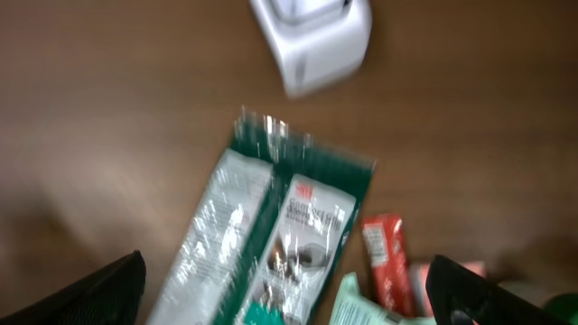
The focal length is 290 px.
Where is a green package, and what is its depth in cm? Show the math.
Pixel: (259, 254)
Opposite edges: (195, 214), (332, 273)
Size in the image = √((332 − 195)² + (273 − 214)²) = 149 px
Physical size ≈ 13.7 cm
Distance from the camera = focal length × physical size / size in the image = 290 × 13.7 / 149 = 26.7 cm
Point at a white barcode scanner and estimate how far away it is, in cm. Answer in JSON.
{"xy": [316, 30], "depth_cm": 25.0}
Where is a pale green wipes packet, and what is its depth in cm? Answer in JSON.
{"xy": [356, 311], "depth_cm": 22.1}
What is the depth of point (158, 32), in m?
0.331
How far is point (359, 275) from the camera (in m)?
0.258
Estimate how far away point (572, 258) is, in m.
0.254
